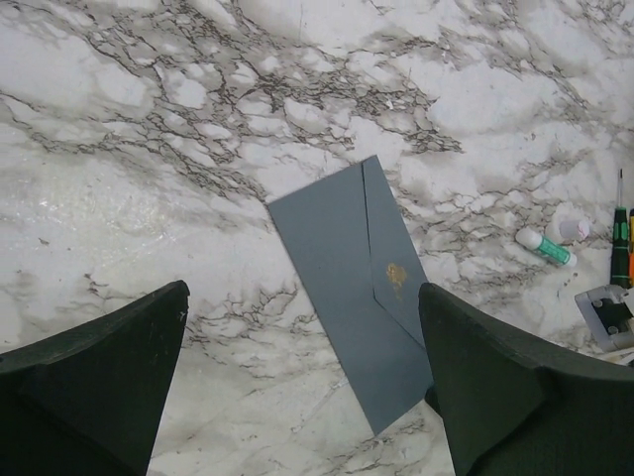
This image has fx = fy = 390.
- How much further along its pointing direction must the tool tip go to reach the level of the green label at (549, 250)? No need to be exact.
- roughly 17 cm
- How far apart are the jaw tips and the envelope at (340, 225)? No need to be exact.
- roughly 18 cm
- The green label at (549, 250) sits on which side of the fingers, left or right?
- right
